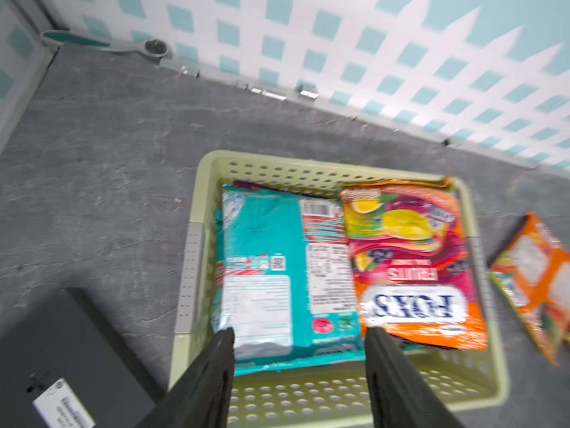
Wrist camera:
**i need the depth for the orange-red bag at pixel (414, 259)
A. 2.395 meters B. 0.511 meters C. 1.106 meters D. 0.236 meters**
D.

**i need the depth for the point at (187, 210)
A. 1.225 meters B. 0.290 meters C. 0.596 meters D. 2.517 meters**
B.

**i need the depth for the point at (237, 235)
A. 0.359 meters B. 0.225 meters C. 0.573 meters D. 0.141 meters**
B.

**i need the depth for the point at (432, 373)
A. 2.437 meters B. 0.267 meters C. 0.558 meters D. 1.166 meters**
B.

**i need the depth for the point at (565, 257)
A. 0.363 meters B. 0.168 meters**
A.

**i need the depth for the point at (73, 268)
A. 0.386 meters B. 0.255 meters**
B.

